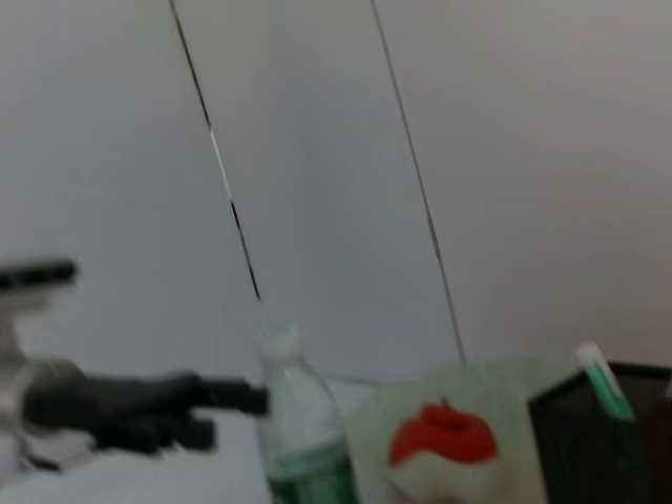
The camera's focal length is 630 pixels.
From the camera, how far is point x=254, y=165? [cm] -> 90.4 cm
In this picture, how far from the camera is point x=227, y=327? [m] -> 0.972 m
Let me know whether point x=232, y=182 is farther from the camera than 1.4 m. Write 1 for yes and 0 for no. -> 0
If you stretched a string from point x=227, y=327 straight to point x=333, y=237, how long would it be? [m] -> 0.266 m
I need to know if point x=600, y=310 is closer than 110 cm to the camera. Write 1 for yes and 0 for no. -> 1
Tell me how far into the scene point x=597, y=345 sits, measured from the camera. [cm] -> 56.1 cm
